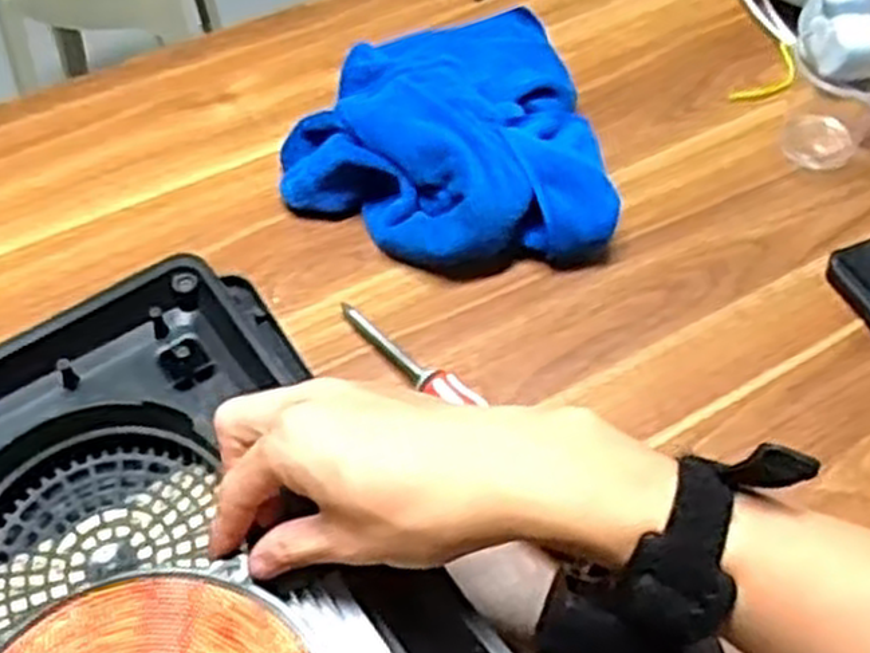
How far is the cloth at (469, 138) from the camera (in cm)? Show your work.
Edge pixels: (278, 187), (616, 189)
Real size ≈ 21.5 cm
Apparent size = √((616 − 278)² + (189 − 187)²) = 338 px
Focal length ≈ 1020 px
Distance from the camera = focal length × real size ÷ apparent size = 1020 × 21.5 ÷ 338 = 64.9 cm
